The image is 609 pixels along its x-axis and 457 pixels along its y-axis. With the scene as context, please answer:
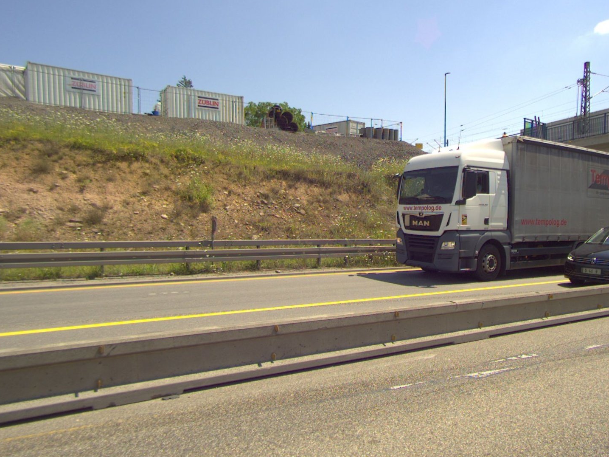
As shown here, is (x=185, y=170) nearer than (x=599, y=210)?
No

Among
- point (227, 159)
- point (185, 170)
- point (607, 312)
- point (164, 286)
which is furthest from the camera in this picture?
point (227, 159)

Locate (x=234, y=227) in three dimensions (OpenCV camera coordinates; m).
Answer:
(-2.65, -0.03, 16.34)

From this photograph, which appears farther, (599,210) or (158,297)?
(599,210)

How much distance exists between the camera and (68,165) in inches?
646

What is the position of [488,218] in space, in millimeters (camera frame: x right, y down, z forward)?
(4985, -268, 10989)

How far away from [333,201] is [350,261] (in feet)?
23.6

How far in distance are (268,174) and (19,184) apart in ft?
30.7

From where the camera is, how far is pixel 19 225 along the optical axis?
13094 millimetres

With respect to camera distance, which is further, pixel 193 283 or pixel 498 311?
pixel 193 283

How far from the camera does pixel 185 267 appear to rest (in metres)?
11.3

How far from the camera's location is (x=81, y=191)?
15738 mm

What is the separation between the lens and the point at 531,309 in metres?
6.08

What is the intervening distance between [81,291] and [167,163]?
10450mm

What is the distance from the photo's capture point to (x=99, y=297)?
7.95 metres

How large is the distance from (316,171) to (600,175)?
11.9 m

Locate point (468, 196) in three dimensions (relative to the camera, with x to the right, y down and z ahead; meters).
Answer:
(4.29, -0.79, 10.64)

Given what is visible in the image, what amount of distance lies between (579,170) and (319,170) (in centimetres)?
1140

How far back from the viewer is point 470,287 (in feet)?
31.0

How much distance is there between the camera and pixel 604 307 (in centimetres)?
684

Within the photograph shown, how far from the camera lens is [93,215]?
1475 centimetres

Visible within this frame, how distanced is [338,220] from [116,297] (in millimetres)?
11167

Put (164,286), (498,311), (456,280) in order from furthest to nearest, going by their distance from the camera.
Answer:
(456,280) → (164,286) → (498,311)
